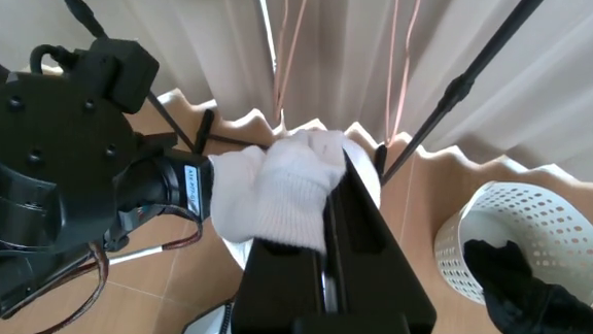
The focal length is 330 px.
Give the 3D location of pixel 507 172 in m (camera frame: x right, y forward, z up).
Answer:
(0.860, 1.376, -0.024)

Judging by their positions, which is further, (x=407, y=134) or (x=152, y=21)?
(x=407, y=134)

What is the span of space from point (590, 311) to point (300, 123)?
105.9cm

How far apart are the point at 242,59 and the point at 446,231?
0.898m

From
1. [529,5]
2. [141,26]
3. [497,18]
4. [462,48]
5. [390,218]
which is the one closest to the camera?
[529,5]

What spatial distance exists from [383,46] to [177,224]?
3.336 feet

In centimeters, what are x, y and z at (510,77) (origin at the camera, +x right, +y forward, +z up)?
(52.1, 81.9, 21.7)

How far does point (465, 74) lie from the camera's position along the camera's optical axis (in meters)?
0.527

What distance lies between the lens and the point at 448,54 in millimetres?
802

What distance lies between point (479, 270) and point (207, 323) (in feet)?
2.906

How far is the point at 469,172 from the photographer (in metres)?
1.381

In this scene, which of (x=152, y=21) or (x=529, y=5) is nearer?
(x=529, y=5)

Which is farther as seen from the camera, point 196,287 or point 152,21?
point 196,287

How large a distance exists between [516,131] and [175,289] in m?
1.324

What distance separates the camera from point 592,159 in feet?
3.782

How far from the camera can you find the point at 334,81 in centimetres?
104.1

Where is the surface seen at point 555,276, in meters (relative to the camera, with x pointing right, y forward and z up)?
(0.849, 1.108, -0.360)

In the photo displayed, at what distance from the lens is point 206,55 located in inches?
39.82

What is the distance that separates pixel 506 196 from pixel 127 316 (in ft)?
4.713

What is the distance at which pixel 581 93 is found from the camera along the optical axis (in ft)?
2.654

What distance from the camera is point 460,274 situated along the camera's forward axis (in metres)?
1.032

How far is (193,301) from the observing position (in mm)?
1269

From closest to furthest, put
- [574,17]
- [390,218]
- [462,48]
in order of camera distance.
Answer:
[574,17] < [462,48] < [390,218]
